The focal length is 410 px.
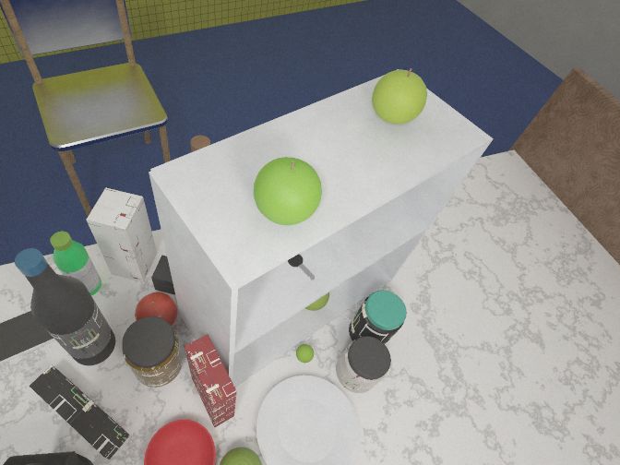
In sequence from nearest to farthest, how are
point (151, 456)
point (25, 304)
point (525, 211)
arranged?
point (151, 456), point (25, 304), point (525, 211)

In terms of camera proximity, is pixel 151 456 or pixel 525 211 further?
pixel 525 211

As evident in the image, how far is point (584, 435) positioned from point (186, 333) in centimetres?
73.7

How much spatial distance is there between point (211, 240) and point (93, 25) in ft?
5.153

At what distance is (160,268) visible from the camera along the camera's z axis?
29.93 inches

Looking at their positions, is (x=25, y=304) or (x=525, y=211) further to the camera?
(x=525, y=211)

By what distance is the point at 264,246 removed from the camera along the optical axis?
0.418 metres

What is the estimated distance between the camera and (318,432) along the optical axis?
0.695 m

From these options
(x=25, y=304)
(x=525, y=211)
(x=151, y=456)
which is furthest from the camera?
(x=525, y=211)

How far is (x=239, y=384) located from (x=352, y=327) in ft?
0.760

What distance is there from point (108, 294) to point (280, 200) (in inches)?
21.34

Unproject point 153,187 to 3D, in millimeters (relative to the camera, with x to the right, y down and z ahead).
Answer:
(-180, -51, 461)

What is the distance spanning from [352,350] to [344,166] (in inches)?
13.22

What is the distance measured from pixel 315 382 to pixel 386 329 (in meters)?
0.157

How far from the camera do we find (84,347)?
0.622 m

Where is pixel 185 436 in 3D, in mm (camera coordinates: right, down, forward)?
(-201, 331, 651)

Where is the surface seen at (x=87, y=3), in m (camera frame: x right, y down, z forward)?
(-0.827, -0.852, 1.464)

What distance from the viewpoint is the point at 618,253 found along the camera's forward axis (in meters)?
1.026

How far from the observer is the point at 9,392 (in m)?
0.641

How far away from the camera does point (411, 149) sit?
539 millimetres

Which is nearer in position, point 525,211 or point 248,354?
point 248,354

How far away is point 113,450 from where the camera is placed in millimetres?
608

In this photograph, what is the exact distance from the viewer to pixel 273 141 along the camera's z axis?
0.506 meters
